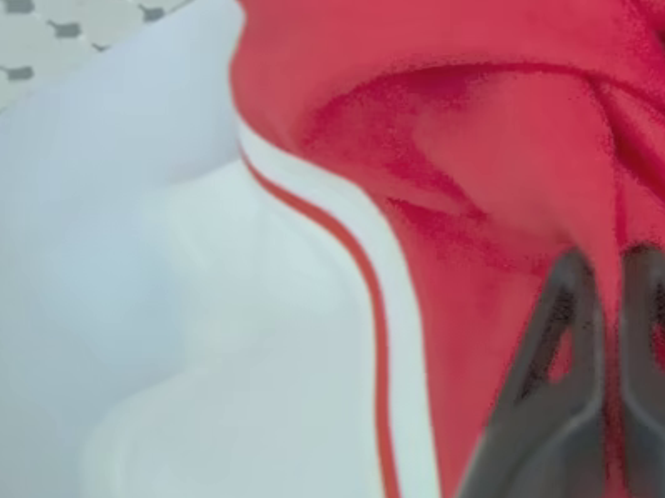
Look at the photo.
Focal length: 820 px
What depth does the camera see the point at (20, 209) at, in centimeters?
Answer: Approx. 21.1 cm
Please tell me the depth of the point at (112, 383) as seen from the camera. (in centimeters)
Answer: Approx. 20.5 cm
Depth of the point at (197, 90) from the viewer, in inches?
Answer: Approx. 8.3 in
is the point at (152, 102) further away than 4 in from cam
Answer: Yes
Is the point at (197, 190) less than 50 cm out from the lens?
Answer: Yes
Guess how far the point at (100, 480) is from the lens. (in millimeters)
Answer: Approx. 197 mm
